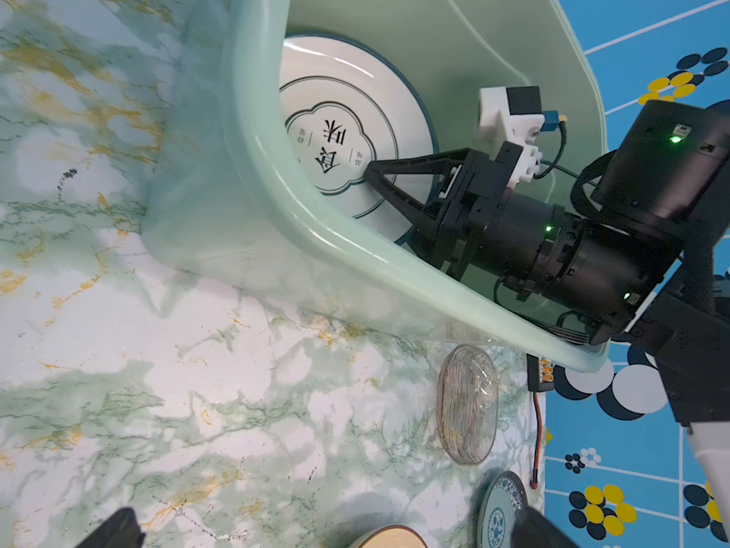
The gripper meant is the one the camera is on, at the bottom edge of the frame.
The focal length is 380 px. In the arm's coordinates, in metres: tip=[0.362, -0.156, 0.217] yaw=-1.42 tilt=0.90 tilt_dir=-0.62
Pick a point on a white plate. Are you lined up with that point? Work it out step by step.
White plate: pixel (351, 107)
Going straight down, the gripper lands at: (108, 427)
Error right in the image ≈ 0.143 m
Error up in the image ≈ 0.230 m
Image right, in the arm's axes = (cos(yaw), sin(yaw)) = (cos(-1.42), sin(-1.42)) = (0.150, -0.989)
Image up, in the arm's axes = (-sin(yaw), cos(yaw)) = (0.989, 0.150)
Move = error right * image right + error up * image up = 0.143 * (0.150, -0.989) + 0.230 * (0.989, 0.150) = (0.249, -0.107) m
Target = tip + move = (0.362, -0.156) + (0.249, -0.107) = (0.611, -0.263) m
Distance to move = sqrt(0.249^2 + (-0.107)^2) = 0.271 m
Lined up (within 0.02 m)? 0.271 >= 0.02, so no
